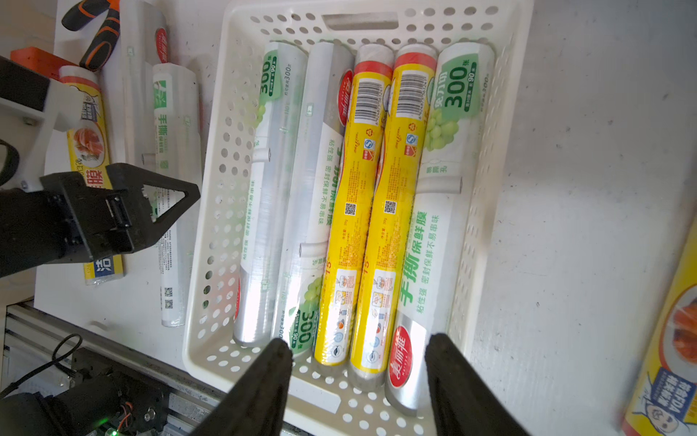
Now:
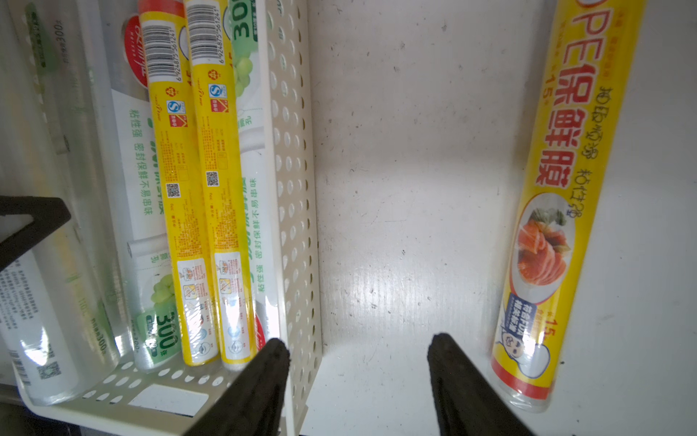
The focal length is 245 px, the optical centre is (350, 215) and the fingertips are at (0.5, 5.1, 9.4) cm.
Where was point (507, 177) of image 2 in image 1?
[657, 258]
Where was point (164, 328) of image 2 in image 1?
[305, 324]
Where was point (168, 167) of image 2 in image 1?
[351, 190]
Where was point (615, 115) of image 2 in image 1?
out of view
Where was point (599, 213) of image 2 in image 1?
out of view
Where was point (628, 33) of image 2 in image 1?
out of view
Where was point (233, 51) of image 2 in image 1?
[438, 114]
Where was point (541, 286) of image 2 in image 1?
out of view
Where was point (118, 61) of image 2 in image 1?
[332, 102]
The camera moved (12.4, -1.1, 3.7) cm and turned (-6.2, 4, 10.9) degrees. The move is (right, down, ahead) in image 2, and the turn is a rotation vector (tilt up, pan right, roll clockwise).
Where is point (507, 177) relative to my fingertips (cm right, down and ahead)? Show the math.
Same point in image 1: (657, 258)
Lens distortion: small
Corrected for the turn = (657, 258) rotated by (6.2, -4, -10.9) degrees = (616, 177)
Disparity in x = 616 - 507 = 109 px
Pixels from centre = 616 - 350 = 266 px
Depth = (focal length * move right - pixels from centre * move ahead) / disparity = (245 * 12.4 - 266 * 3.7) / 109 = (3038 - 984.2) / 109 = 2053.8 / 109 = 18.8 cm
Right of the camera: about 12.1 cm
Down from the camera: about -2.7 cm
Offset = (right, down, depth) - fingertips = (12.1, -2.7, 18.8) - (0.5, 5.1, 9.4) = (11.6, -7.8, 9.4) cm
Is that point where the fingertips would close? no
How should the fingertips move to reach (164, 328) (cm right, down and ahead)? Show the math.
Same point in image 1: (305, 324)
Lens distortion: small
Corrected for the turn = (305, 324) rotated by (6.2, -4, -10.9) degrees = (308, 303)
Disparity in x = 308 - 164 = 144 px
Pixels from centre = 308 - 350 = -42 px
Depth = (focal length * move right - pixels from centre * move ahead) / disparity = (245 * 12.4 - (-42) * 3.7) / 144 = (3038 - (-155.4)) / 144 = 3193.4 / 144 = 22.2 cm
Right of the camera: about -16.9 cm
Down from the camera: about 9.6 cm
Offset = (right, down, depth) - fingertips = (-16.9, 9.6, 22.2) - (0.5, 5.1, 9.4) = (-17.4, 4.5, 12.8) cm
Is that point where the fingertips would close? no
